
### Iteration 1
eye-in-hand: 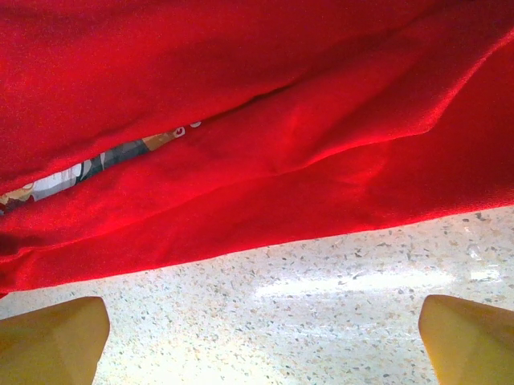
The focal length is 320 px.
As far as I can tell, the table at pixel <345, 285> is 16.0 cm from the camera.
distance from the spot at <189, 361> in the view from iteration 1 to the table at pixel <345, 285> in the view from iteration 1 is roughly 15.8 cm

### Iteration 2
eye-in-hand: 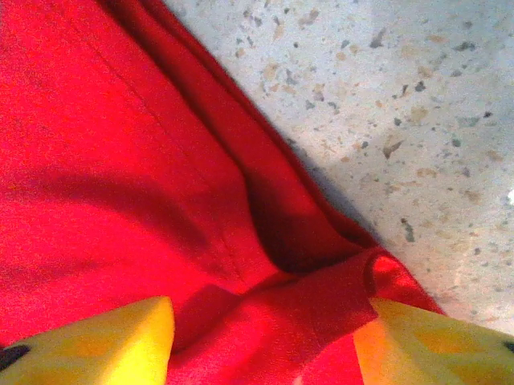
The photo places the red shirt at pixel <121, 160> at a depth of 10.9 cm.
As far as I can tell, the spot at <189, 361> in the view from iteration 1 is 24.7 cm from the camera.
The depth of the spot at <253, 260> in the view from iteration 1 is 18.4 cm.
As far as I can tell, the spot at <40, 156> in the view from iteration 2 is 12.0 cm from the camera.
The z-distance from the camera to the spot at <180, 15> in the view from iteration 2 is 8.6 cm.
